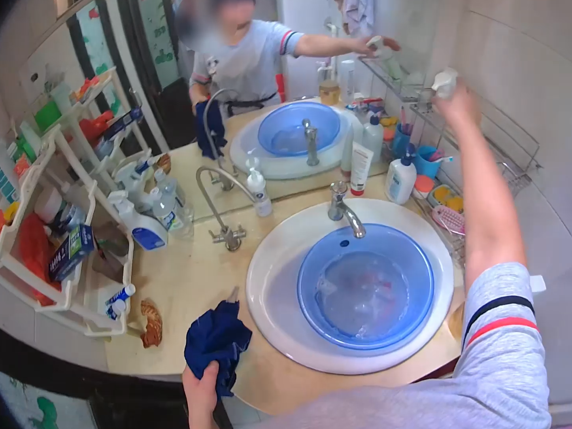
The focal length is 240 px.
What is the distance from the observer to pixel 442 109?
348 millimetres

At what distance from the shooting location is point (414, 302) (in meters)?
0.553

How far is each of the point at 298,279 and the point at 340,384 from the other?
0.276 metres

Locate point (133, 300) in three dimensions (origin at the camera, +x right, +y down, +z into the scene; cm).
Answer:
(-46.4, 24.9, 58.7)

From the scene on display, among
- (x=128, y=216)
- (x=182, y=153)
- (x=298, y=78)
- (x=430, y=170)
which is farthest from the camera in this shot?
(x=298, y=78)

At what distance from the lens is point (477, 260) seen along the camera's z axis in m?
0.232

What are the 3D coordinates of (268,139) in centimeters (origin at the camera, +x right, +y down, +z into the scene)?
(-7.9, -30.6, 96.6)

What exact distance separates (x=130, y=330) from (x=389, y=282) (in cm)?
76.0

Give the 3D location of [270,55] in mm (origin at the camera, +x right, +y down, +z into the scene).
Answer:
(-91, -653, 854)

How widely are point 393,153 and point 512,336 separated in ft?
2.314

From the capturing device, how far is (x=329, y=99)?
1038 millimetres

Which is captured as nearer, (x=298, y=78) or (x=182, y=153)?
(x=182, y=153)

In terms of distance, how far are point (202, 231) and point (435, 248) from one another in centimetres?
67.5

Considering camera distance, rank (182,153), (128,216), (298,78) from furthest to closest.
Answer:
(298,78), (182,153), (128,216)

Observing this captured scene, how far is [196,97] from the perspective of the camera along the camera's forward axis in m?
0.992

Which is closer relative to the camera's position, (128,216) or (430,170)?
(128,216)

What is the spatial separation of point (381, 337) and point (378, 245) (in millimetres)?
262

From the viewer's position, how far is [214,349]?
1.210ft

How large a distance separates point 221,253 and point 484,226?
24.61 inches

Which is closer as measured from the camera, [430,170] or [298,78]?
[430,170]

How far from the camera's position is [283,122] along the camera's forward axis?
1.011m

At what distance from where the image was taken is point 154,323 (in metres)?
0.512

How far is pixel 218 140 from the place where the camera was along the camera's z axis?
93.0cm
